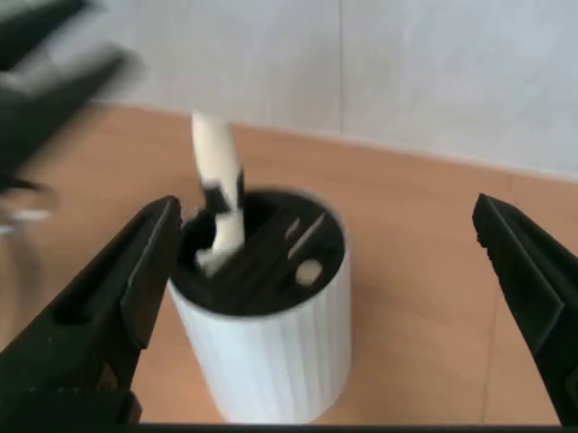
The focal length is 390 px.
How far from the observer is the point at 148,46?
2.985 ft

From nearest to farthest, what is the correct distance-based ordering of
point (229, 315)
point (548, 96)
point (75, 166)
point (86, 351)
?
point (86, 351)
point (229, 315)
point (548, 96)
point (75, 166)

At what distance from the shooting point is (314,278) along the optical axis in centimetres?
30.8

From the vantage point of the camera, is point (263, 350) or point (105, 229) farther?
point (105, 229)

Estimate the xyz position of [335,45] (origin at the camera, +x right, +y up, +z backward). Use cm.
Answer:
(8.4, 30.9, -70.6)

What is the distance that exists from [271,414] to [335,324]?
10.7 centimetres

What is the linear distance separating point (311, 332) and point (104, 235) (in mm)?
517

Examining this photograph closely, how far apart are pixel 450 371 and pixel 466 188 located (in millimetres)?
345

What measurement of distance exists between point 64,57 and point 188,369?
37.04 inches

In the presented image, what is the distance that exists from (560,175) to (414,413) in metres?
0.504

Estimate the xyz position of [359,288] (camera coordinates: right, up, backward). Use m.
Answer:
(0.100, -0.101, -0.557)

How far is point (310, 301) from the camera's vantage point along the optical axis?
0.295m

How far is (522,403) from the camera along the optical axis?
1.383ft

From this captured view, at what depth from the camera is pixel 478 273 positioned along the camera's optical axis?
566 mm

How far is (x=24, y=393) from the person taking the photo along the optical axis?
0.065 m

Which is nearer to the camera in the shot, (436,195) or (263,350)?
(263,350)

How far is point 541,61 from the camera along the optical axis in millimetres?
576

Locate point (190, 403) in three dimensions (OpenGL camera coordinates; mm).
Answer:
(-111, -212, -449)

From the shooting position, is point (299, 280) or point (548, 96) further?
point (548, 96)

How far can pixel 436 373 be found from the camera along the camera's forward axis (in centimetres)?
45.5

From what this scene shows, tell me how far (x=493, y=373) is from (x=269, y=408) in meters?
0.272

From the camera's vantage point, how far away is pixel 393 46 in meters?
0.662

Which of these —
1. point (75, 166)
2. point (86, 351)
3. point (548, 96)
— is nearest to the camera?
point (86, 351)
